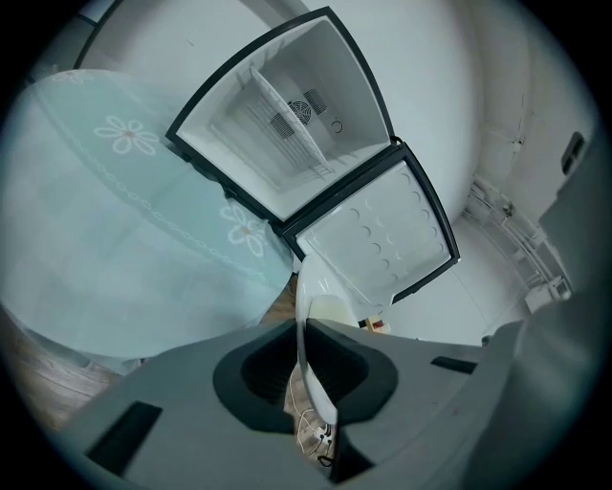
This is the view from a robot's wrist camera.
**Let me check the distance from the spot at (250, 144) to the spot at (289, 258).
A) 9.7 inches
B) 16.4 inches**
B)

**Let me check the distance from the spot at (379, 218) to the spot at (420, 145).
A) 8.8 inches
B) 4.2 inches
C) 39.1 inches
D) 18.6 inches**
C)

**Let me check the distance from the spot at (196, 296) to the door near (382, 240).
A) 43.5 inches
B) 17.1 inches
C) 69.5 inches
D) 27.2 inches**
B)

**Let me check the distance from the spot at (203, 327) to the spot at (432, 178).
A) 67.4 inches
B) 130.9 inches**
A)

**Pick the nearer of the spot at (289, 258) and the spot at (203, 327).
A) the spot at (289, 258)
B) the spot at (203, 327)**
B)

